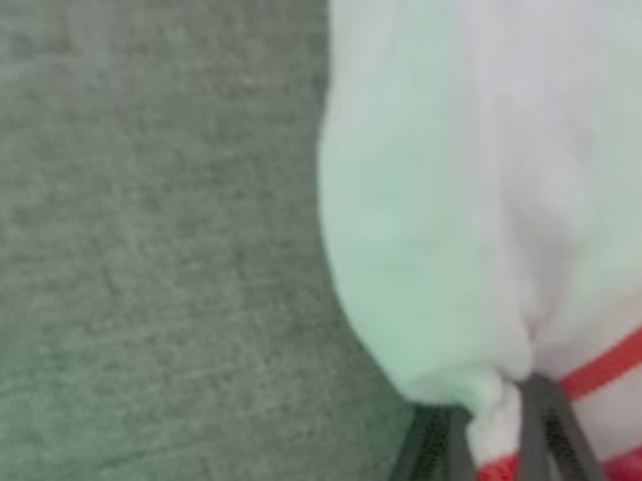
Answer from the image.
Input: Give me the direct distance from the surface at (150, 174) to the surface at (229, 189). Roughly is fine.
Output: roughly 9 millimetres
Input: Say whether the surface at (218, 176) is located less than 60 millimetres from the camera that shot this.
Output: no
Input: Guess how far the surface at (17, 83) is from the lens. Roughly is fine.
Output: roughly 103 millimetres
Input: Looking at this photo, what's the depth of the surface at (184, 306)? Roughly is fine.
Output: roughly 103 millimetres
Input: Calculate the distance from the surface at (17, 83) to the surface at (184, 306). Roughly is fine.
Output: roughly 31 millimetres
